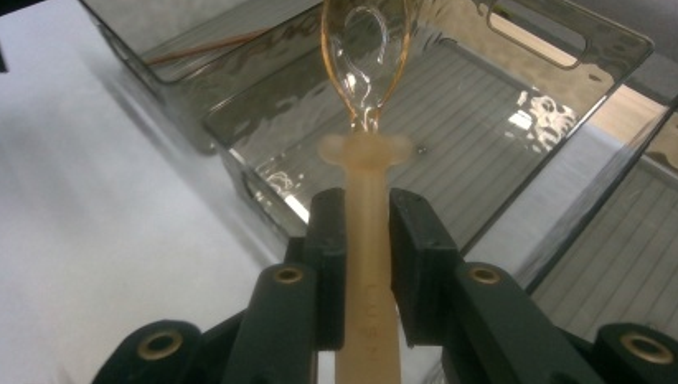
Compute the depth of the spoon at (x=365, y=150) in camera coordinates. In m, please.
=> Approximately 0.087 m.
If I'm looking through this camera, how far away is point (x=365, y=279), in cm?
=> 8.5 cm.
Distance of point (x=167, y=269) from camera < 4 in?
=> no
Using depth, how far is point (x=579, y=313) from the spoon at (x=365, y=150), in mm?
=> Roughly 217 mm.
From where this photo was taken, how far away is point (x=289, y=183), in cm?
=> That's 26.9 cm.
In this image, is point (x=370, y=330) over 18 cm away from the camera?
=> no
